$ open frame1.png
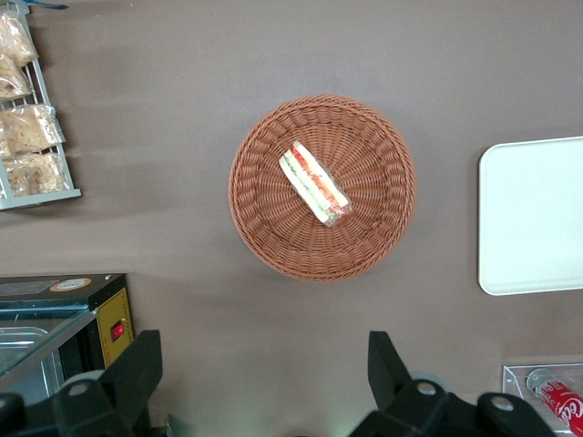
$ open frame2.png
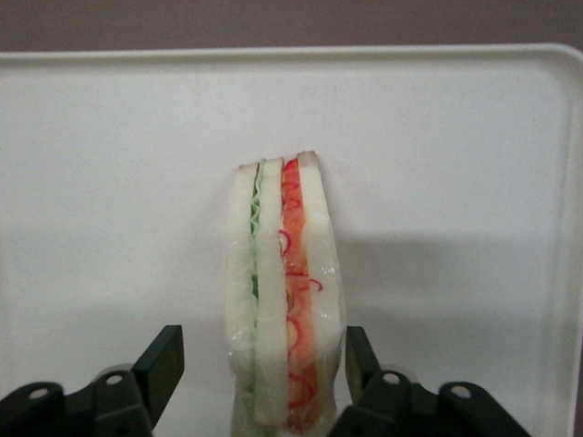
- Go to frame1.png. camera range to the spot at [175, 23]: 56 cm
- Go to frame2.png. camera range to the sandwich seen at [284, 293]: 16 cm
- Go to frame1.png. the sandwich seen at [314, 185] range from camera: 51 cm
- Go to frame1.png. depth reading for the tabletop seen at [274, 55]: 57 cm
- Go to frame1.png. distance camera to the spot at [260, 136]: 55 cm
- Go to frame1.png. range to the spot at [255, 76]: 58 cm
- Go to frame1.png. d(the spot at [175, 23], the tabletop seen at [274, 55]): 17 cm
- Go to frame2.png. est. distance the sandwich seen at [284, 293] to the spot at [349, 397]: 12 cm
